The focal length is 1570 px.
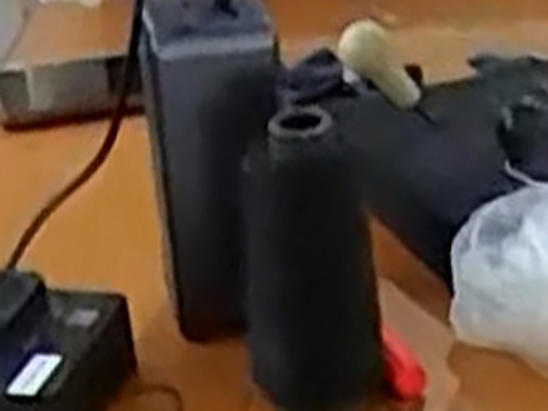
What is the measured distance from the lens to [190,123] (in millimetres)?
585

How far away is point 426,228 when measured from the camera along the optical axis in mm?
666

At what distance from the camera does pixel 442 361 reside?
625 millimetres

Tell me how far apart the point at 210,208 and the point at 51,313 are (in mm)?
76

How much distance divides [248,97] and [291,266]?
2.71 inches

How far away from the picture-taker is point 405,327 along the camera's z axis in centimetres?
64.2

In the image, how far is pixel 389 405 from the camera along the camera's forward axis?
1.873 feet

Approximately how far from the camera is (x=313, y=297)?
563 mm

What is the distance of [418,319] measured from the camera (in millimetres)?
643

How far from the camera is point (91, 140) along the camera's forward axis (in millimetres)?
843

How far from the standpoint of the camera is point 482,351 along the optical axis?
0.600 m

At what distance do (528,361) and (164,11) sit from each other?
0.631 feet

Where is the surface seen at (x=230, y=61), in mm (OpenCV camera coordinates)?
(-16, -54, 596)

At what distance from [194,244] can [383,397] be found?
0.316ft

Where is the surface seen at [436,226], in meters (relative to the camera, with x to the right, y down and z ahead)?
(0.068, 0.009, 0.659)

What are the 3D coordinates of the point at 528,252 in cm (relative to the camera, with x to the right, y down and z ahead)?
(9.6, 1.8, 58.6)
